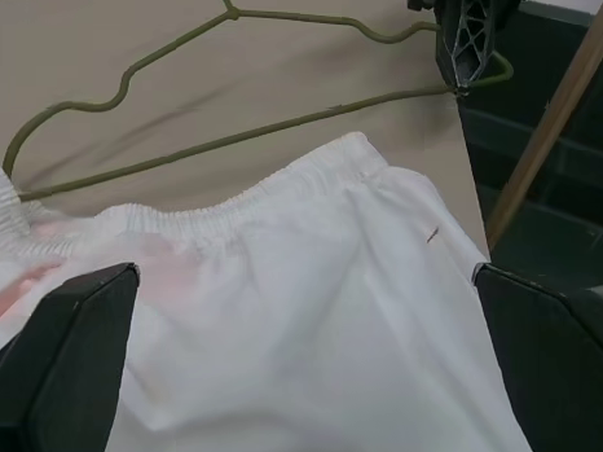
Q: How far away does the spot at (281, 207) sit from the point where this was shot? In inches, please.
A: The z-distance from the camera to the spot at (281, 207) is 9.6 in.
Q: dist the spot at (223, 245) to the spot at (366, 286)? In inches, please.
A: A straight line from the spot at (223, 245) to the spot at (366, 286) would be 2.6 in long.
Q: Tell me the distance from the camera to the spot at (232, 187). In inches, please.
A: The depth at the spot at (232, 187) is 10.7 in.
